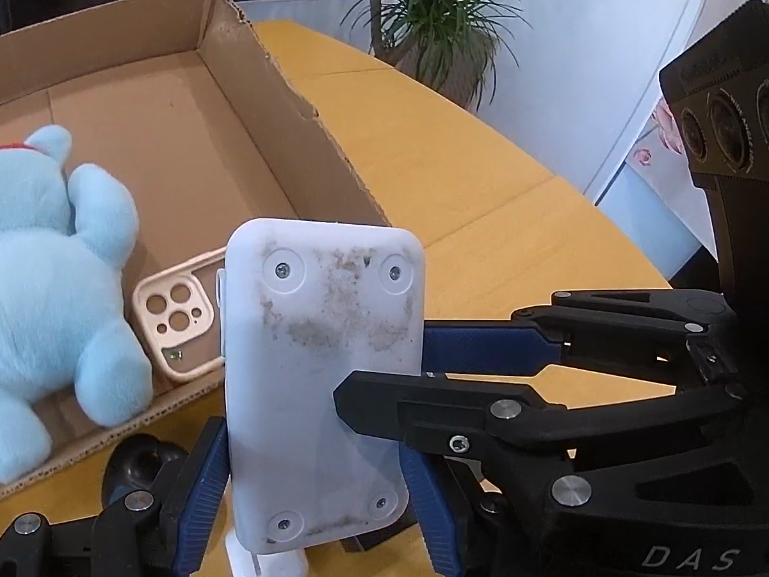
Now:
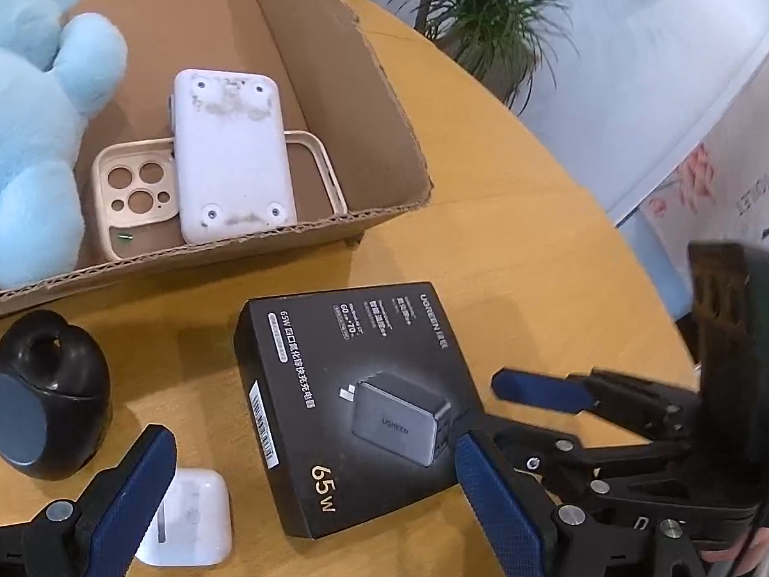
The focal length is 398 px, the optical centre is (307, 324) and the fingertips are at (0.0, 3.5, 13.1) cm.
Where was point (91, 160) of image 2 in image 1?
[130, 298]
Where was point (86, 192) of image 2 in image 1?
[138, 330]
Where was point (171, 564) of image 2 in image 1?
out of view
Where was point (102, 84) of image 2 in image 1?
[125, 240]
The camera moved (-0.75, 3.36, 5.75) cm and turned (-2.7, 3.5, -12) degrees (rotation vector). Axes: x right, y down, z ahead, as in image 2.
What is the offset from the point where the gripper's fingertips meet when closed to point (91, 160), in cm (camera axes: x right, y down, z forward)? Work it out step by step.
In image 1: (130, 298)
Lens distortion: too large to triangulate
Depth by eye ≈ 19.0 cm
Right of the camera ≈ -12.5 cm
Down from the camera ≈ -9.4 cm
From the fingertips = (right, down, depth) - fingertips = (-12.5, -9.4, 19.0) - (0.0, 3.5, 13.1) = (-12.5, -12.9, 5.9) cm
Between the fingers? no
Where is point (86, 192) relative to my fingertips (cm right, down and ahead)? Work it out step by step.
In image 1: (138, 330)
Lens distortion: too large to triangulate
Depth by eye ≈ 18.6 cm
Right of the camera ≈ -12.2 cm
Down from the camera ≈ -7.3 cm
From the fingertips = (right, down, depth) - fingertips = (-12.2, -7.3, 18.6) - (0.0, 3.5, 13.1) = (-12.2, -10.8, 5.5) cm
Between the fingers? no
